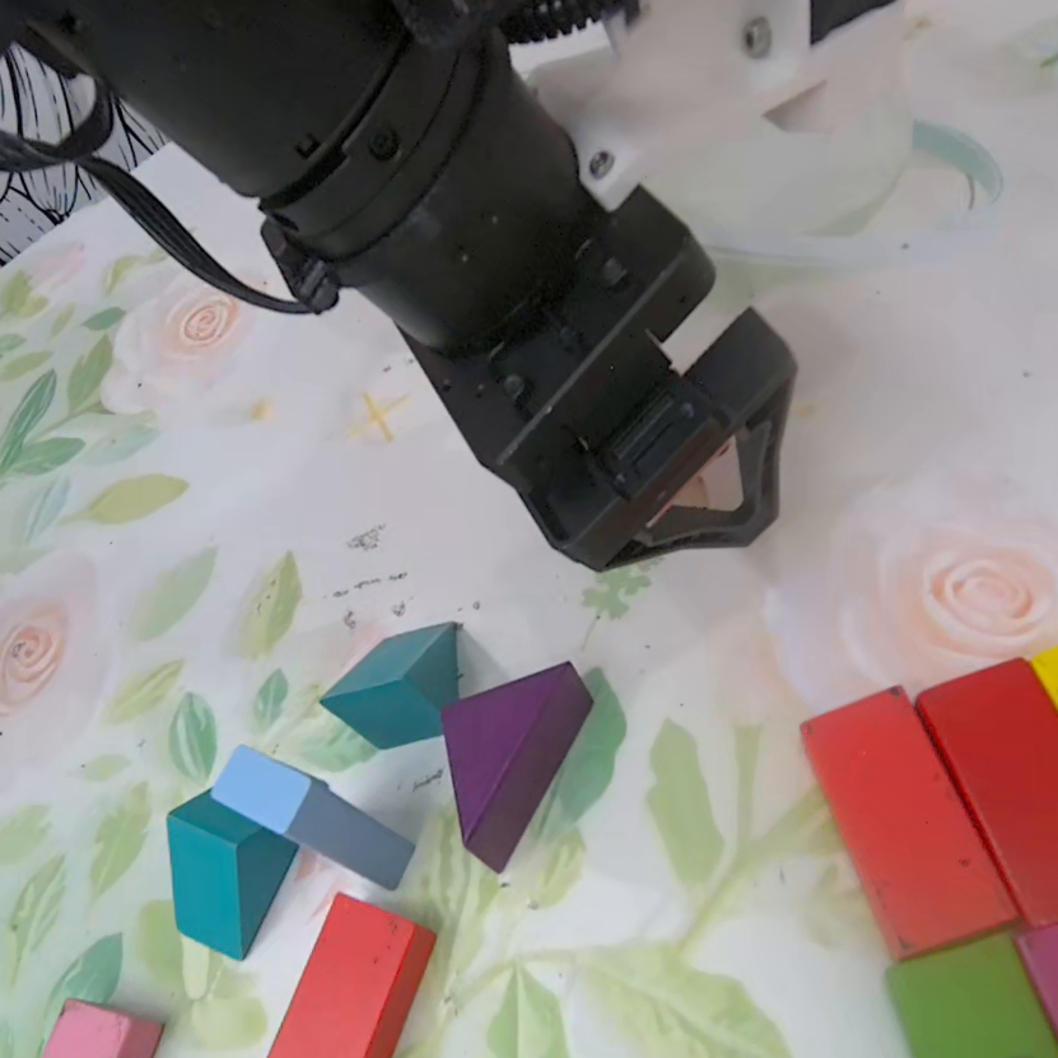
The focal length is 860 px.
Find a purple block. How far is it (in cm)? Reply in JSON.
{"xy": [504, 728], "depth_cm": 24.6}
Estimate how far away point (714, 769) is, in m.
0.253
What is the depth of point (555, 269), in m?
0.198
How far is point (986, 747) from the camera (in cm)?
21.9
